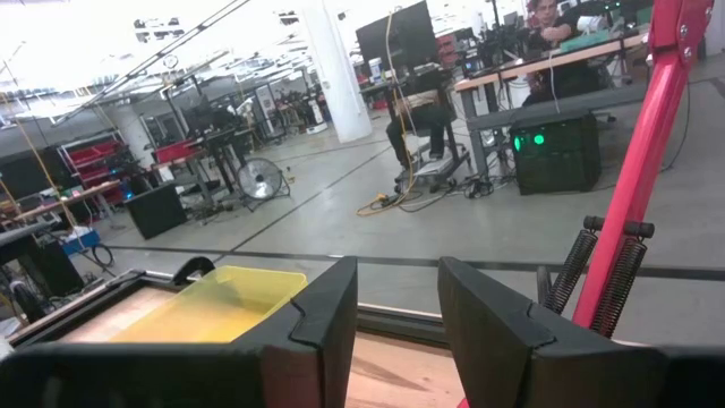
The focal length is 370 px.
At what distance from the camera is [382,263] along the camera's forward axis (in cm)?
233.6

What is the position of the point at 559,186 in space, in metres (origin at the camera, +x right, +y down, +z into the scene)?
(1.311, -0.139, 2.459)

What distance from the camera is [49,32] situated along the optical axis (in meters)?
4.37

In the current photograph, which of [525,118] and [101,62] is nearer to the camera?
[525,118]

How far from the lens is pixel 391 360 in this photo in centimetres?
34.5

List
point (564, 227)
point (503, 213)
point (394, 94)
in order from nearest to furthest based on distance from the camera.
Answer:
point (564, 227) → point (503, 213) → point (394, 94)

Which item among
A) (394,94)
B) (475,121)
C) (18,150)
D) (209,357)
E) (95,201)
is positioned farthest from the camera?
(95,201)

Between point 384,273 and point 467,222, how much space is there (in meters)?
0.71

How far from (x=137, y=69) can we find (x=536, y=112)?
15.980 ft

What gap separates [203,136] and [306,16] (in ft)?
6.39

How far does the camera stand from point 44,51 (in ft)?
14.46

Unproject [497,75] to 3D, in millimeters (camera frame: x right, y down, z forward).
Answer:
(919, -904, 2511)

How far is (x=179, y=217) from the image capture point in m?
4.83

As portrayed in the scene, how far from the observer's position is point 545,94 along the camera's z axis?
8.471ft

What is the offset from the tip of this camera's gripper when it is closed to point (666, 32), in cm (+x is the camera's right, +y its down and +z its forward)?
(15.7, -11.5, 9.2)

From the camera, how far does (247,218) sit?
4120 millimetres

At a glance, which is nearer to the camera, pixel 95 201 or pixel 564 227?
pixel 564 227

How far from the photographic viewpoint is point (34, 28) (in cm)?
430.6

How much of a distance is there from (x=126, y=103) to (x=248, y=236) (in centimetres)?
294.6

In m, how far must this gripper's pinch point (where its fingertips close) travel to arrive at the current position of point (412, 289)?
1.95

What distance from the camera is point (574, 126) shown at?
2242mm

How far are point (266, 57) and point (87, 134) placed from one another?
2.56 m

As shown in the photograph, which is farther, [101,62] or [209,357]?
[101,62]

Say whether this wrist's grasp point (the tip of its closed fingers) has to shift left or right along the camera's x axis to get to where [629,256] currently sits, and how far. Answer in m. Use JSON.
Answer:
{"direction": "right", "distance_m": 0.131}

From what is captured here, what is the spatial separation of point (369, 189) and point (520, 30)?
1.90 meters

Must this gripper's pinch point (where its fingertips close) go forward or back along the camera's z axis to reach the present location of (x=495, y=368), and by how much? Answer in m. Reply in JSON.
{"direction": "back", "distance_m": 0.039}

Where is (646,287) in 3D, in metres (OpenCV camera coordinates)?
(1.180, 0.335, 1.519)
